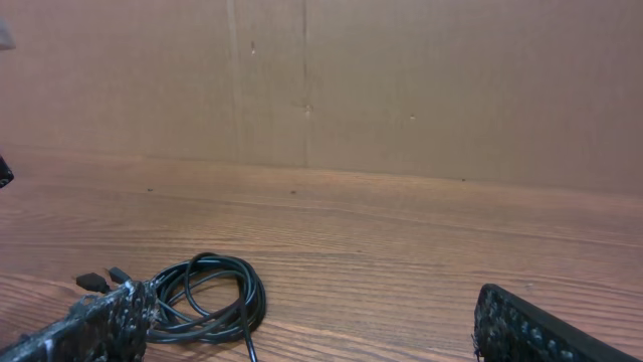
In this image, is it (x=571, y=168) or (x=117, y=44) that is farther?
(x=117, y=44)

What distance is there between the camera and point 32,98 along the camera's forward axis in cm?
74.2

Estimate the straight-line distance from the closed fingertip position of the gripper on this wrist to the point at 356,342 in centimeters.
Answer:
23.0

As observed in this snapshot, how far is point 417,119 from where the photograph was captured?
578mm

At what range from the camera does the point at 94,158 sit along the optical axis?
28.60 inches

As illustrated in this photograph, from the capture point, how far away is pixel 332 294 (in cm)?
34.7

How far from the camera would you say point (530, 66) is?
1.671ft

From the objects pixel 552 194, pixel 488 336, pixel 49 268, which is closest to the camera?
pixel 488 336

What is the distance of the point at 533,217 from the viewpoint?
0.48m

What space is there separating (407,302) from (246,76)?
1.583 ft

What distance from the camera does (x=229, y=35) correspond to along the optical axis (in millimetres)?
593

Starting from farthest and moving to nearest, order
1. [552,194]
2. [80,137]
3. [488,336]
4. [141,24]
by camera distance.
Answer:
[80,137] > [141,24] > [552,194] > [488,336]

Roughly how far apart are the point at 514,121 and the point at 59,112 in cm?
94.8

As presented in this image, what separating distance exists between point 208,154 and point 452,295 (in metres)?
0.55

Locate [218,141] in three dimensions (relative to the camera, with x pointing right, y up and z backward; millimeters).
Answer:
(-209, 80, -681)

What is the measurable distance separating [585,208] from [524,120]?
165 mm

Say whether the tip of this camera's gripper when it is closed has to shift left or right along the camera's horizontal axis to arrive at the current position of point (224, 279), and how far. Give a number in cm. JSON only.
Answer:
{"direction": "left", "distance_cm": 10.7}

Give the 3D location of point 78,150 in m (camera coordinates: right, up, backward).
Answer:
(-0.574, 0.070, -0.772)

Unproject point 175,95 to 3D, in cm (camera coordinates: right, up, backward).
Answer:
(-29.2, 17.2, -66.2)

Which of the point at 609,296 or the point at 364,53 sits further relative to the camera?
the point at 364,53

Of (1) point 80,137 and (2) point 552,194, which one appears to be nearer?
(2) point 552,194

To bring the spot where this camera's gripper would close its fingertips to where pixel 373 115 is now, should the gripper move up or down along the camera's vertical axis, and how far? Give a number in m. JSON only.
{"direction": "up", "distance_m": 0.151}

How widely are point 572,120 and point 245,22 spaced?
1.886 feet

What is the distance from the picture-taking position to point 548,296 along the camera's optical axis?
338 millimetres

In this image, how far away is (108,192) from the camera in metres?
0.57

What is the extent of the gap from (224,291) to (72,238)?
256 mm

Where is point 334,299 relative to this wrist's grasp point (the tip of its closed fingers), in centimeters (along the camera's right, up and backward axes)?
(1.6, -9.0, -24.6)
